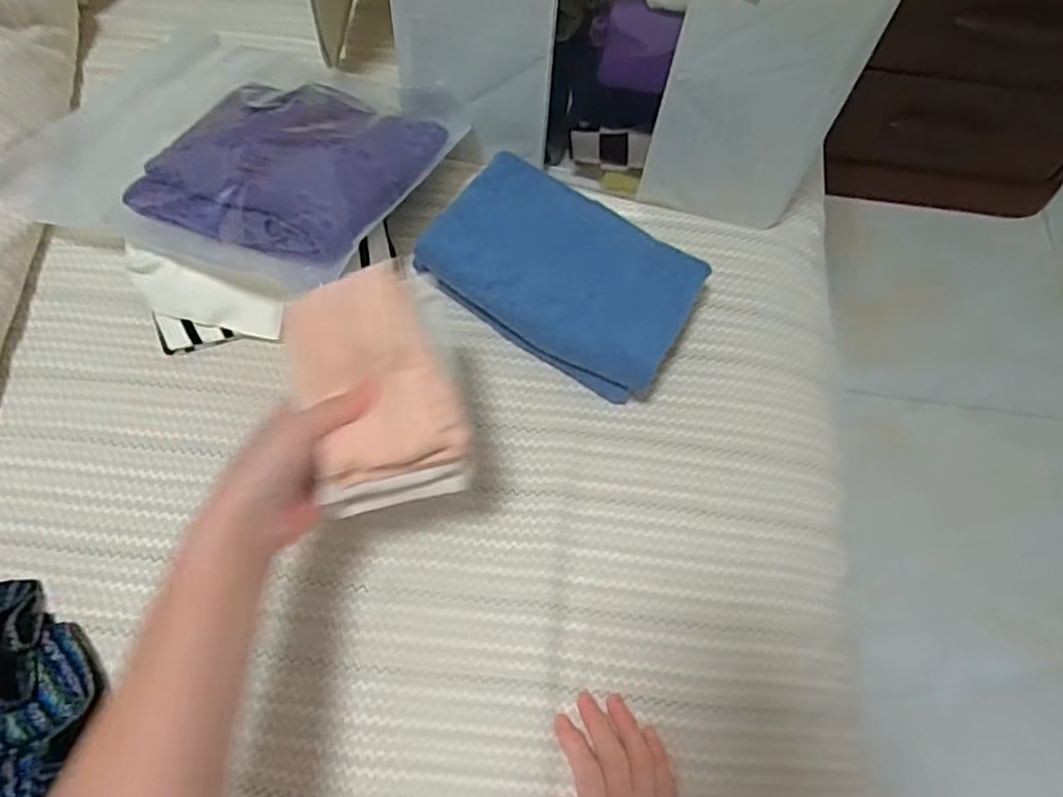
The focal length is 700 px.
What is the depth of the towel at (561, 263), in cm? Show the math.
Endpoints: (441, 212), (675, 347)
True size ≈ 23.9 cm
Apparent size = √((675 - 441)² + (347 - 212)²) = 270 px
Distance = focal length · true size / apparent size = 700 · 23.9 / 270 = 62.0 cm
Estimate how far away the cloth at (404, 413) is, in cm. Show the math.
Endpoints: (347, 275), (405, 503)
True size ≈ 14.8 cm
Apparent size = √((405 - 347)² + (503 - 275)²) = 235 px
Distance = focal length · true size / apparent size = 700 · 14.8 / 235 = 44.1 cm
